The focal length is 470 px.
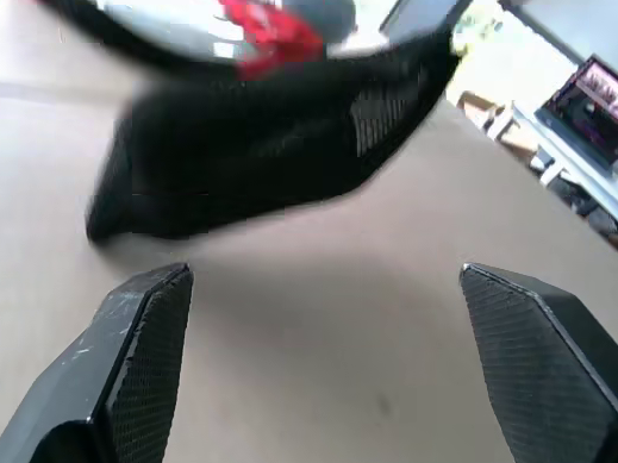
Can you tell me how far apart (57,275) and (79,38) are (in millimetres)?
223

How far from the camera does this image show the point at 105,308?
0.236 ft

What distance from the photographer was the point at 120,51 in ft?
1.095

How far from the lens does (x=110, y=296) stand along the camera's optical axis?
0.075 metres

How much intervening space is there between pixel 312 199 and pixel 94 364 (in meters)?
0.136

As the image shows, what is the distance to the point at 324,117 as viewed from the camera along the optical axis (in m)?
0.163

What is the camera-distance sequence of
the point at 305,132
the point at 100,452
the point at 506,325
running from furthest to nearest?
the point at 305,132, the point at 506,325, the point at 100,452

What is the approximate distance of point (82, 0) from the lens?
32.0 centimetres

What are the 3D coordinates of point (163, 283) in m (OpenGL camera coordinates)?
(-0.026, -0.009, -0.082)

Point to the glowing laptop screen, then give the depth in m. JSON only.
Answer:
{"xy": [609, 99], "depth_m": 1.202}

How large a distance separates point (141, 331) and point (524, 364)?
62 mm

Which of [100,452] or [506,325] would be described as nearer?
[100,452]

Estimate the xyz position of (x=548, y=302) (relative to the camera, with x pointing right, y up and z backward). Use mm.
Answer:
(38, -11, -76)

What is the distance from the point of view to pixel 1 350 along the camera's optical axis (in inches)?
5.45

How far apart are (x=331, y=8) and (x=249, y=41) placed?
0.166m

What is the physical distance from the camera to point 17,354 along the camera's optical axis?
14.0cm

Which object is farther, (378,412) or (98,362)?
(378,412)

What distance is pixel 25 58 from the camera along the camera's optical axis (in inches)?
10.39
